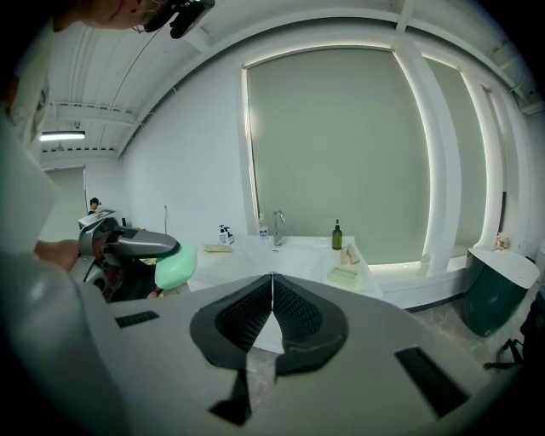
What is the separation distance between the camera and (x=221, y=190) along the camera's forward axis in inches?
39.64

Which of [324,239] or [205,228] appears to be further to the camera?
[205,228]

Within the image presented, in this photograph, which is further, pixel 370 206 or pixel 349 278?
pixel 370 206

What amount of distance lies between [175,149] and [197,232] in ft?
3.115

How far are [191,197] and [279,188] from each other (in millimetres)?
872

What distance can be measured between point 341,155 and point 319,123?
1.004 feet

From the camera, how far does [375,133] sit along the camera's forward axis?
2.341 ft

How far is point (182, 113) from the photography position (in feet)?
3.371

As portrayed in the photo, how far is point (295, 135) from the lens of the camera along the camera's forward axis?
91.8 centimetres

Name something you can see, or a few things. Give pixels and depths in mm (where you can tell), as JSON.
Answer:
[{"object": "faucet", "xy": [277, 232], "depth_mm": 830}, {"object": "dark bottle", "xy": [336, 237], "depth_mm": 709}, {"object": "soap dish", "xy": [344, 275], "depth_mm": 473}, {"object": "dark bin", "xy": [493, 289]}]

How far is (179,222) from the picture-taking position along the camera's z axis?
1292 millimetres

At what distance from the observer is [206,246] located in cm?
87.1

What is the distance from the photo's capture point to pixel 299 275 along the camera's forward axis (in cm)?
59.0

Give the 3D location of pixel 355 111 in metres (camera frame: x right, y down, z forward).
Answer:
(0.629, -0.792, 0.725)

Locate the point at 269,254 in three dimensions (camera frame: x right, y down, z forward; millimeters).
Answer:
(-23, 246, 800)

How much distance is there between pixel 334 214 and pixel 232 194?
0.807 meters

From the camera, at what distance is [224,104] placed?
862 millimetres

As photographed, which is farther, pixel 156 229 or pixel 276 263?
pixel 156 229
